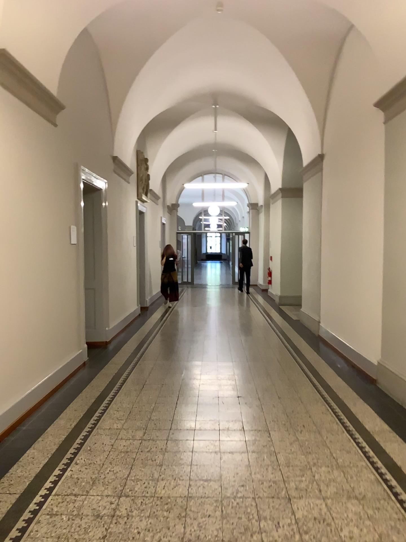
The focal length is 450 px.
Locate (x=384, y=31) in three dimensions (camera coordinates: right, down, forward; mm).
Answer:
(1829, -2399, 4570)

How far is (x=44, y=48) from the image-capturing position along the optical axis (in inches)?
175

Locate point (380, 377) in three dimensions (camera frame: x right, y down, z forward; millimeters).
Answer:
(1866, 1133, 4773)

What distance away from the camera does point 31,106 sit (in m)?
4.09

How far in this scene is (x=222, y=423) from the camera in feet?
12.4

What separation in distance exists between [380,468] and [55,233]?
3699 mm

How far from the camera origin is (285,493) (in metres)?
2.72

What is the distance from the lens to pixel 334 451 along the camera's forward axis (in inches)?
129

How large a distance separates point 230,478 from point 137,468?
0.63m

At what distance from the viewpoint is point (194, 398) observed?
174 inches

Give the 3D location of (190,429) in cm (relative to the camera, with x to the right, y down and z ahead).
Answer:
(-11, 130, 366)

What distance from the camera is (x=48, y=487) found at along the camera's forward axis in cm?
278

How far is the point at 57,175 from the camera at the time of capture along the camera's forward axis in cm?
488

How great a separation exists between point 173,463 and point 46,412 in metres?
1.47

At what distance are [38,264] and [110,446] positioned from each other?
187cm

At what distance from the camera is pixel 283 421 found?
384 cm
